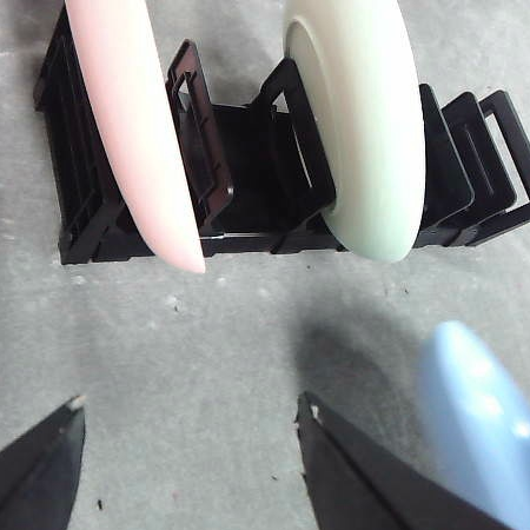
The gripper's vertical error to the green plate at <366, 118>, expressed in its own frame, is 0.055 m up.
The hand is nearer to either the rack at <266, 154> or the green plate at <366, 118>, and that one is the green plate.
